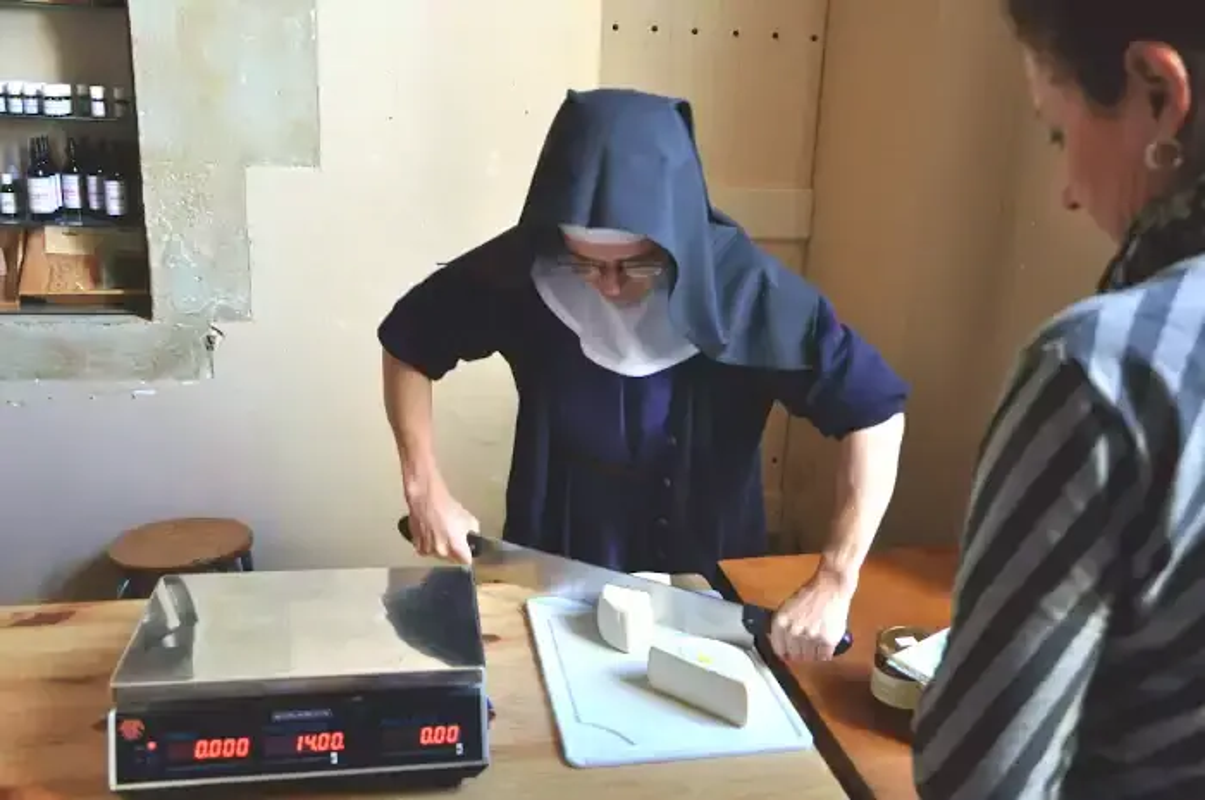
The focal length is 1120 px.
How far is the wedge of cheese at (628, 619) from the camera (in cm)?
103.5
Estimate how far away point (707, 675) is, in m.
0.950
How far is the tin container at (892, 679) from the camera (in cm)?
100.0
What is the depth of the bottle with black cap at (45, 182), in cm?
219.7
